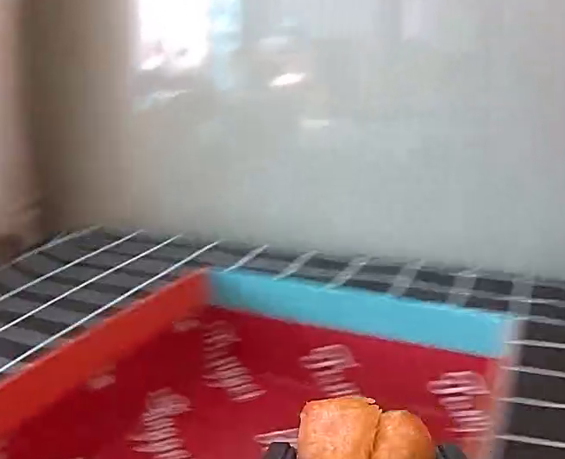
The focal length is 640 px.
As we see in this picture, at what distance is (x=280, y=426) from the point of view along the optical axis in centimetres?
29.1

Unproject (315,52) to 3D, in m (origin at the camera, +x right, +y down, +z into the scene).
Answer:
(0.026, -0.157, 0.555)

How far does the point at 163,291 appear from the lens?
0.309 meters

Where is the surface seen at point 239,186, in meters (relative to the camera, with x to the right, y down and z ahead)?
(-0.041, -0.040, 0.607)

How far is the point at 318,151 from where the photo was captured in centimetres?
57.1

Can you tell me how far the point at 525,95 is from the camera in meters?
0.493

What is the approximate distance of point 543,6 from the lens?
47.2cm

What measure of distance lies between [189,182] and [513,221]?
0.307 metres

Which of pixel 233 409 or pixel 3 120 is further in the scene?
pixel 3 120

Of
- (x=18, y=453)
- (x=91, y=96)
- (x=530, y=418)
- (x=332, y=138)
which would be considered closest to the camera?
(x=18, y=453)

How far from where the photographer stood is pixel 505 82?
0.497 meters

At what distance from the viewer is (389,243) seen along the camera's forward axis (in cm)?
56.1

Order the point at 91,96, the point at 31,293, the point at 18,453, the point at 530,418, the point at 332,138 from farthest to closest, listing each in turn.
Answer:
the point at 91,96
the point at 332,138
the point at 31,293
the point at 530,418
the point at 18,453

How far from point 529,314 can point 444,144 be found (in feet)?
0.564

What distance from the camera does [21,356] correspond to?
36.6 cm

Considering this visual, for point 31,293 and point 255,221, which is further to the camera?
point 255,221

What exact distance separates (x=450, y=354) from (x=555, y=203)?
26.9 cm

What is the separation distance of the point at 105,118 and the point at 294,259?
0.877ft

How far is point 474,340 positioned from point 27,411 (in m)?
0.196

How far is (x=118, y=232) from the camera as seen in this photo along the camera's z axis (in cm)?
63.4

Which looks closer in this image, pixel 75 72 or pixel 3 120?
pixel 3 120

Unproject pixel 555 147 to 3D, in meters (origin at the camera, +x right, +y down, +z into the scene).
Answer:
(0.220, -0.072, 0.492)

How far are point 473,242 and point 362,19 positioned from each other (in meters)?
0.215
